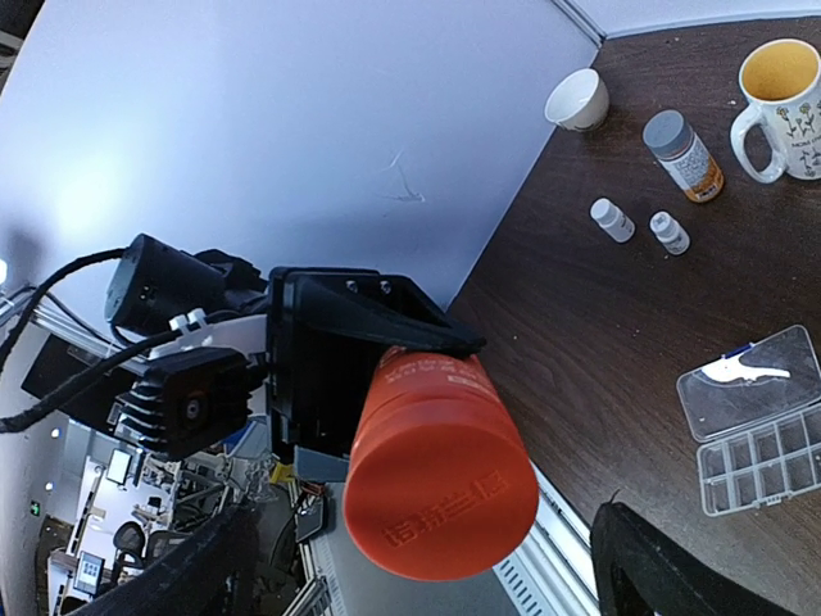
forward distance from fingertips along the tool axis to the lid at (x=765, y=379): 7 inches
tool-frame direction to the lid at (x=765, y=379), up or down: Down
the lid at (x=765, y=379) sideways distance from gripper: Right by 12 inches
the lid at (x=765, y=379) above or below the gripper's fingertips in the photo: Above
